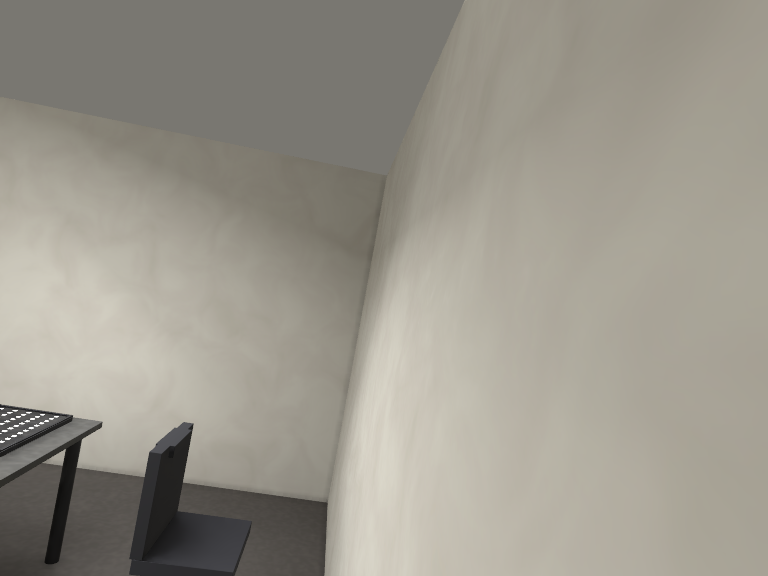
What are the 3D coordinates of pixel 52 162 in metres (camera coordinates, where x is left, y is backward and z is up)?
(2.545, -3.779, 0.964)

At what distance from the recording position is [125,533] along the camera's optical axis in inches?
119.55

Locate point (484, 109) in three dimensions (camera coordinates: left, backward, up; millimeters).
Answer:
(-210, -1027, 373)

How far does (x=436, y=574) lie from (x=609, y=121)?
69.7cm

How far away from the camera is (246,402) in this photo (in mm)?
3917

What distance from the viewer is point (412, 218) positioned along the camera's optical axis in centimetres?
188.2

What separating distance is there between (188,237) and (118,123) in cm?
102.6

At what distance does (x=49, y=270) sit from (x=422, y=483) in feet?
12.75

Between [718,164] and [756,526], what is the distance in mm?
221

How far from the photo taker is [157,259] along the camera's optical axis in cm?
385.3

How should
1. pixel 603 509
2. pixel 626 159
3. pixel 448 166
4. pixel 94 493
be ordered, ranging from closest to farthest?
pixel 603 509 < pixel 626 159 < pixel 448 166 < pixel 94 493

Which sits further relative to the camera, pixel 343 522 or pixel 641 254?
pixel 343 522

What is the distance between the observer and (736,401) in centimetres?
28.1

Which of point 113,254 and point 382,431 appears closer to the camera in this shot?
point 382,431

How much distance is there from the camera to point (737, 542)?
0.26 m

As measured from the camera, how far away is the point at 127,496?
137.67 inches

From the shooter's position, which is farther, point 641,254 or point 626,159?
point 626,159

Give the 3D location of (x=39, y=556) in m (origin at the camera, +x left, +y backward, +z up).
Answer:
(1.871, -2.674, -1.459)

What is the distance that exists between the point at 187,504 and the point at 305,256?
2016 millimetres

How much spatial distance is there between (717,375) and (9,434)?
2.87 meters

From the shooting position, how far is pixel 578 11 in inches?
24.32

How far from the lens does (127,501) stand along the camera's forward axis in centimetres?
342.7

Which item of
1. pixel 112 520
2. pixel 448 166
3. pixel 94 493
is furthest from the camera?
pixel 94 493
